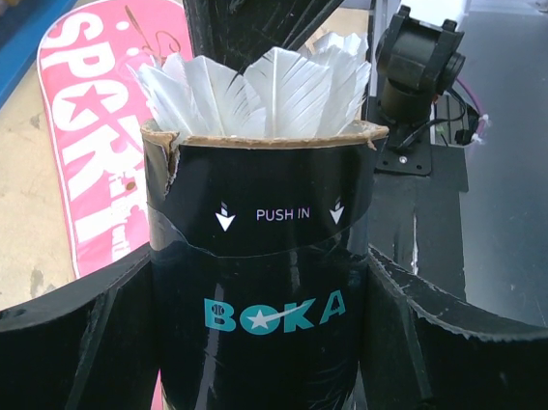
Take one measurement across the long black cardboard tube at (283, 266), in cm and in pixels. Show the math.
True span: about 5.7 cm
Opposite edges: (153, 266), (365, 266)
Apparent span = 365 - 153 = 212 px
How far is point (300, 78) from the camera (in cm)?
9.2
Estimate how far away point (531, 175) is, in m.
0.45
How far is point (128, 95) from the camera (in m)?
0.51
